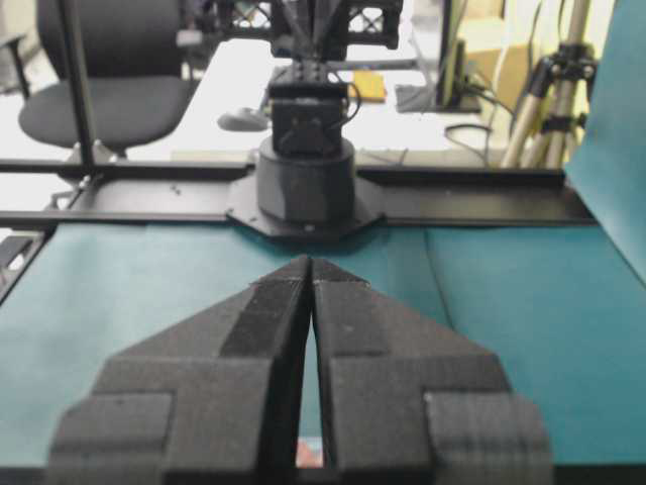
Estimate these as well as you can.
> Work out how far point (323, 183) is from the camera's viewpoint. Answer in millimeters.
719 millimeters
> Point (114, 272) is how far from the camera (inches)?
28.0 inches
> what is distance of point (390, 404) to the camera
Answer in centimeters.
7.9 centimeters
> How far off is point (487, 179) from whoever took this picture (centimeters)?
92.7 centimeters
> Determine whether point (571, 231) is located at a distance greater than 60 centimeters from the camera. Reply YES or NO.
YES
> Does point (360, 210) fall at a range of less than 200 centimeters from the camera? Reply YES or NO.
YES
